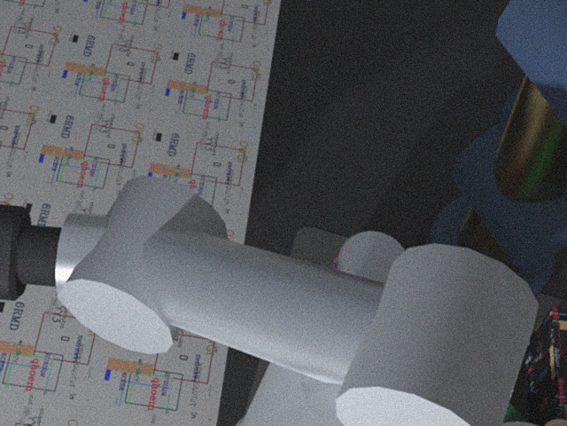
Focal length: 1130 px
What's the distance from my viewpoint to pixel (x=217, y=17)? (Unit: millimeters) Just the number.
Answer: 2285
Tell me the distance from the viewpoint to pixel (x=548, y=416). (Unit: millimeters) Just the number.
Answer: 1056
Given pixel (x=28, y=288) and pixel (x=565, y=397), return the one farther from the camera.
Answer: pixel (x=28, y=288)
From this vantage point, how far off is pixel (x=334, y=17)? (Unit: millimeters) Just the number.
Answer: 1361
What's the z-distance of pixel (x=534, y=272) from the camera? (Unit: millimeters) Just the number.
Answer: 1164
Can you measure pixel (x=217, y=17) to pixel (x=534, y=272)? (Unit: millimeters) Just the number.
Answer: 1272
